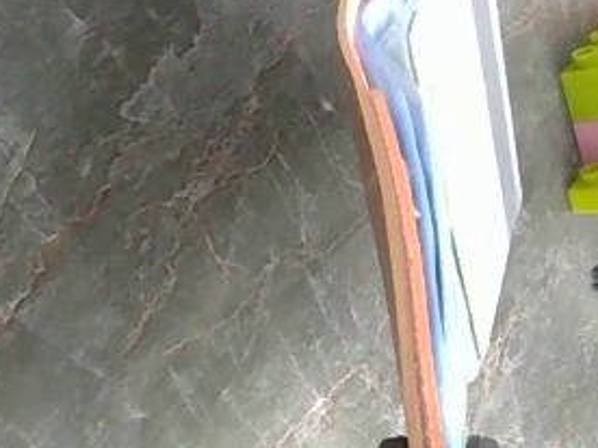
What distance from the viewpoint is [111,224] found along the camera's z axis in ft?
0.66

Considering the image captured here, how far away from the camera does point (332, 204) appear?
248 mm

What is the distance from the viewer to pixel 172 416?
0.21 m

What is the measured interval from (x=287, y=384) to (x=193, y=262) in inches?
1.67

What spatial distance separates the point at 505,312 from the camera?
1.015 ft

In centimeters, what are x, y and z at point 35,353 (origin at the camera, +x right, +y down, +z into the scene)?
(-5.0, 2.6, 18.9)

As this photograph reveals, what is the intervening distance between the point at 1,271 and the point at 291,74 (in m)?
0.09

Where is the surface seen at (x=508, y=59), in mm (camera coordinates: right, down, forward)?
(69, -53, 306)

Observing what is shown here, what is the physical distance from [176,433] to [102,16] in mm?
89

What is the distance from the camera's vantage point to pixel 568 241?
13.33 inches

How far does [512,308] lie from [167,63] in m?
0.15

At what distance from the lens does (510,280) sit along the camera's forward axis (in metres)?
0.31

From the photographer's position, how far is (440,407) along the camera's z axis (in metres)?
0.11

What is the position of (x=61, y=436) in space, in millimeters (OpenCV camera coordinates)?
(-46, 43, 192)

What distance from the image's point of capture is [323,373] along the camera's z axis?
246mm

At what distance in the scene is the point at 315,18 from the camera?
9.61 inches
